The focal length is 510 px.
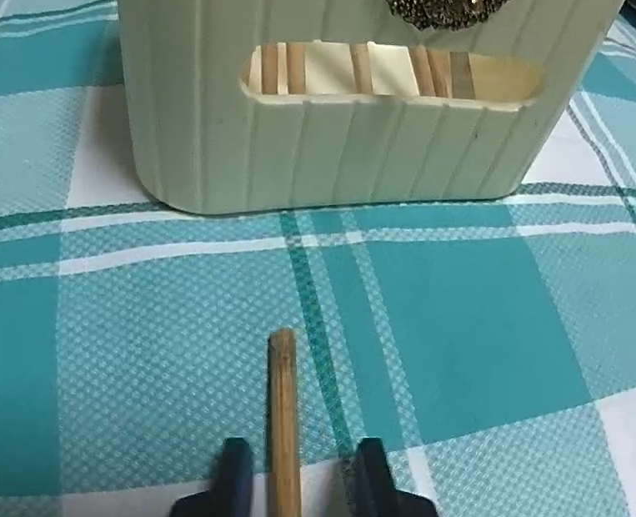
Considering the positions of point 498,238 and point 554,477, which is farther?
point 498,238

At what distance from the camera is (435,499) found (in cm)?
12.5

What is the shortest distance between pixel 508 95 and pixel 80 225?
148 millimetres

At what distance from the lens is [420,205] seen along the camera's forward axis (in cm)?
19.0

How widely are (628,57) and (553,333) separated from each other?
1.016 ft

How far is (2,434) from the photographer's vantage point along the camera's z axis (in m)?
0.12

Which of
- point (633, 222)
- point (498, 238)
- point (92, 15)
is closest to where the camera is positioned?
point (498, 238)

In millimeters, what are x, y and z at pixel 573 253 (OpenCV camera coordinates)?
(104, -5, 192)

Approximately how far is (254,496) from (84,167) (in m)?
0.13

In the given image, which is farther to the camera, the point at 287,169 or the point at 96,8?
the point at 96,8

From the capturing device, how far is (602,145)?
0.25 metres

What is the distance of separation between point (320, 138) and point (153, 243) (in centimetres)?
6.2

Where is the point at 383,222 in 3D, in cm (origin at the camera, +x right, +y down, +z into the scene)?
(2.3, -1.3, 18.1)

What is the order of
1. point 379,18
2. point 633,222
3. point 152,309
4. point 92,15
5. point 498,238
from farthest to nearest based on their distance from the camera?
point 92,15, point 633,222, point 498,238, point 152,309, point 379,18

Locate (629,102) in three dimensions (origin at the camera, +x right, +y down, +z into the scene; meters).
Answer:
(0.206, -0.109, 0.287)

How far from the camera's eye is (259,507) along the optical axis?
117mm

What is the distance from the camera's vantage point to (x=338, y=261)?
0.549 feet

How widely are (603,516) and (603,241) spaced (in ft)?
0.39

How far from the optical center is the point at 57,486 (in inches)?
4.35

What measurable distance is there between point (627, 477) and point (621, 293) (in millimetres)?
77

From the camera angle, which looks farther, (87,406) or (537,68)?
(537,68)

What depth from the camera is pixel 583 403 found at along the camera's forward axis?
151mm

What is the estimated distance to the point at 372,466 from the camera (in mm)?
105
